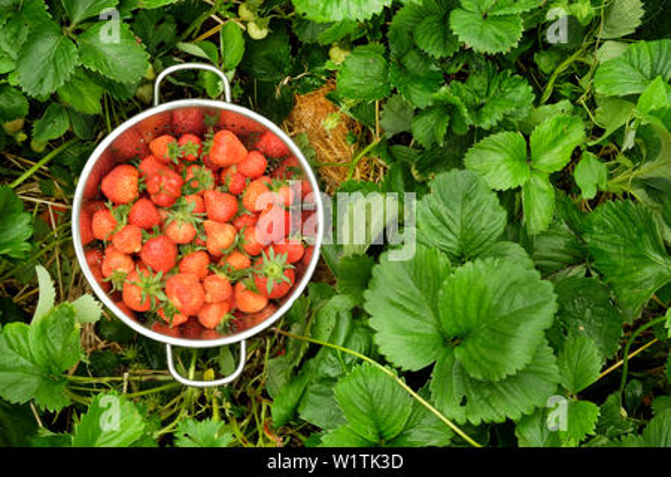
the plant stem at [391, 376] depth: 85.6 cm
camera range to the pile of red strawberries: 96.3 cm
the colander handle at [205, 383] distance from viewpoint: 87.2 cm
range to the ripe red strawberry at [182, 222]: 94.7 cm
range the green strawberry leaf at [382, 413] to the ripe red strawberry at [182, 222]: 26.9 cm
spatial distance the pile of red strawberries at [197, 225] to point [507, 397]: 34.2 cm
